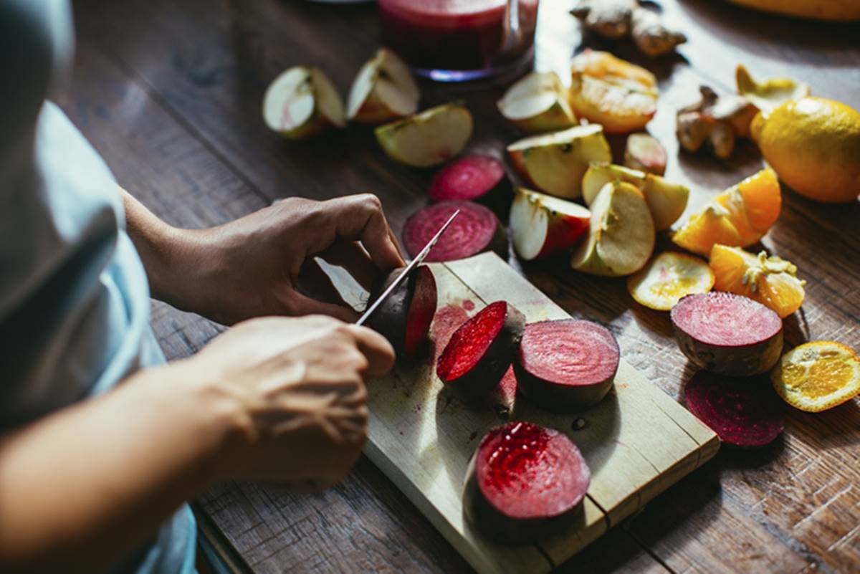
The beet slice at column 524, row 484 is approximately 6 centimeters in width.
The true width of the apple wedge at column 560, row 158 is 5 centimeters.
From the camera's viewpoint, the farther of the beet slice at column 524, row 484 and the apple wedge at column 560, row 158 is the apple wedge.
Measured point to point, the orange wedge at column 734, row 216 and the beet slice at column 524, row 484 are 27 centimeters apart.
The real-world width of the orange wedge at column 734, row 216 is close to 4 centimeters.
The longest side of the orange wedge at column 734, row 216 is approximately 7 centimeters.
